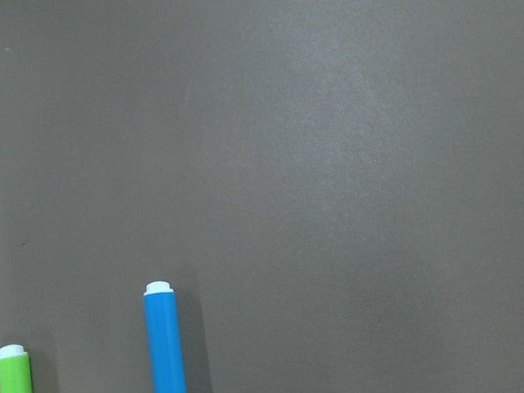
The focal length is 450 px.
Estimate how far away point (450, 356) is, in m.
0.211
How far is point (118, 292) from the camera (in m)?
0.241
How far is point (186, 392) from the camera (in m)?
0.224
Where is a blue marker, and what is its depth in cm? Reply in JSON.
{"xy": [163, 329], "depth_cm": 22.0}
